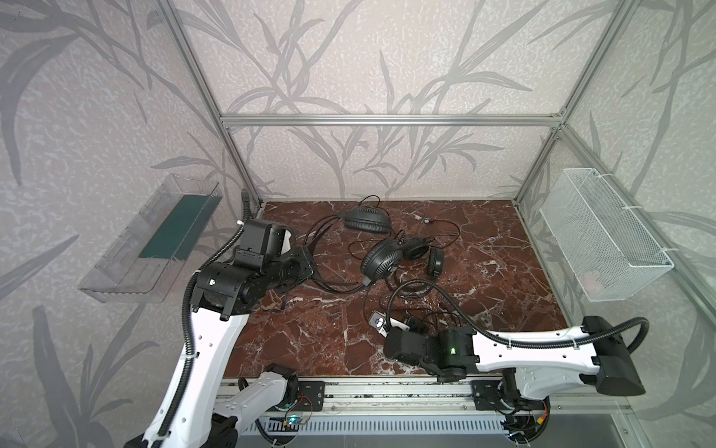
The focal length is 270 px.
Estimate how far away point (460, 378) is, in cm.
50.0
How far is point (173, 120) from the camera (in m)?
0.777
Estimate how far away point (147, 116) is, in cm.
68.8
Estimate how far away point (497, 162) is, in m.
1.141
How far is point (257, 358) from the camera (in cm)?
81.9
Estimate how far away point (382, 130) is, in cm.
102.4
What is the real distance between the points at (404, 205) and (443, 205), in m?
0.173
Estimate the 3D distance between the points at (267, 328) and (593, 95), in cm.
126.1
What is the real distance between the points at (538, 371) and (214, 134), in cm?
117.2
